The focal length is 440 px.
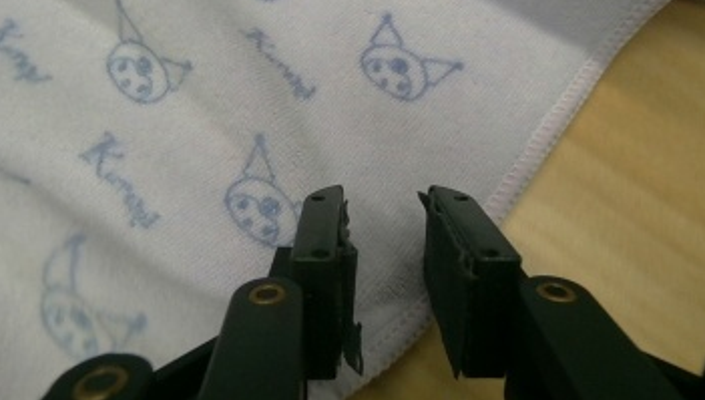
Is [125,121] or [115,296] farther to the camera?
[125,121]

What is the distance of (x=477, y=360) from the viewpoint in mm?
76

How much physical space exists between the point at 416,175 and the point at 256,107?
5.6 cm

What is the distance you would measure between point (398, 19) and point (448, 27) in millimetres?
18

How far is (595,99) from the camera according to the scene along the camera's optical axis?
15.1 cm

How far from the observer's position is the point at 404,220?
0.402ft

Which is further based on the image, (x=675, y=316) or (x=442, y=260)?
(x=675, y=316)

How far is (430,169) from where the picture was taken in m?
0.133

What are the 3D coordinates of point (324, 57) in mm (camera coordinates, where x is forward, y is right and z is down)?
(151, -10, -50)

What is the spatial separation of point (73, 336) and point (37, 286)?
0.74 inches

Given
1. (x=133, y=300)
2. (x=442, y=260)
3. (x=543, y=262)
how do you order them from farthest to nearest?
(x=543, y=262) → (x=133, y=300) → (x=442, y=260)

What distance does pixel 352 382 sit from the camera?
98 millimetres

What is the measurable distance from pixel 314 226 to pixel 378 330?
1.39 inches

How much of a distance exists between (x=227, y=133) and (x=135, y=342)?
2.54 inches

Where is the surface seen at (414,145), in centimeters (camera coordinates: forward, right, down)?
(13.6, 1.9, -1.7)

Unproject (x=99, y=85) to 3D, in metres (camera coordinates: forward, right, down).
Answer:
(0.145, -0.085, -0.039)

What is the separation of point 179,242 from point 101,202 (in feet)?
0.089

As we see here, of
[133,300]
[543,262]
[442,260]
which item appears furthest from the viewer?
[543,262]

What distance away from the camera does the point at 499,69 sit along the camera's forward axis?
147mm

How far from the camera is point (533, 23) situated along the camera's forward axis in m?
0.157

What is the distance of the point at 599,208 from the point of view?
13.9 centimetres

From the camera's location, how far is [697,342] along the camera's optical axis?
128mm

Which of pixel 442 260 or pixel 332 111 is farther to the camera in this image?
pixel 332 111
